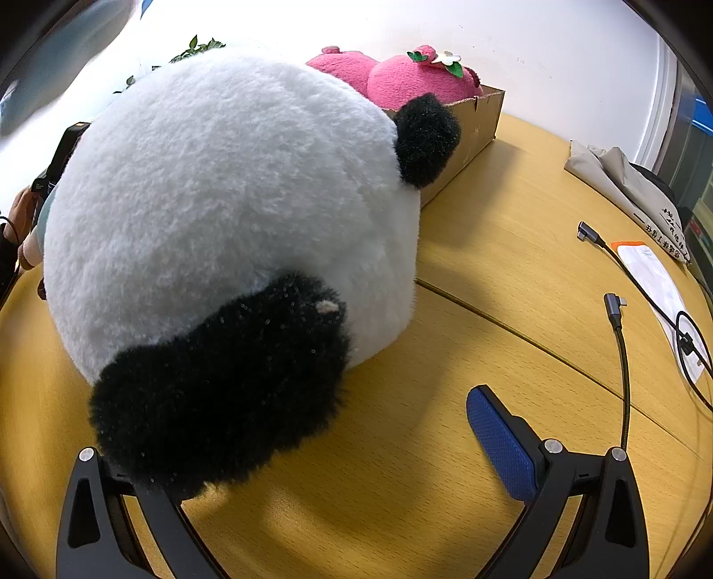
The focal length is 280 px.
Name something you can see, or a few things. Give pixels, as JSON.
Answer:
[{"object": "white packet", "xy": [660, 285]}, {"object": "box", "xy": [473, 129]}, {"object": "folded grey cloth", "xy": [624, 187]}, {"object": "big panda plush", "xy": [232, 214]}]

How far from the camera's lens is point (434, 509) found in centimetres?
8.1

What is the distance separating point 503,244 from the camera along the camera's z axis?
172 mm

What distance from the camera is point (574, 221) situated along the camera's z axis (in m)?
0.20

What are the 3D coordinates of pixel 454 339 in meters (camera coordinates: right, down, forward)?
(0.050, 0.016, 0.127)

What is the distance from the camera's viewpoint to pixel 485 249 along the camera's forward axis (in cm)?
16.8

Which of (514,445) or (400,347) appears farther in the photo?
(400,347)

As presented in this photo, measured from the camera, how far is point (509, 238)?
17.7 cm

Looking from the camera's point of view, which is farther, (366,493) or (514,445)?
(366,493)

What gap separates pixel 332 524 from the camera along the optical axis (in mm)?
79

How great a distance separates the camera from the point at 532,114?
0.50m

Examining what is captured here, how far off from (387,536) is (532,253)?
7.75 inches

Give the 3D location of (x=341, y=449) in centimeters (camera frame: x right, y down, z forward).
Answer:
(-0.5, 5.7, 9.8)

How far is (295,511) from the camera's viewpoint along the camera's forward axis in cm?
8.2

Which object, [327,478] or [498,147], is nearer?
[327,478]

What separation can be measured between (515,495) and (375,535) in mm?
54

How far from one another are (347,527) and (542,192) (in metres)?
0.34

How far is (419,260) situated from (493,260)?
0.05m
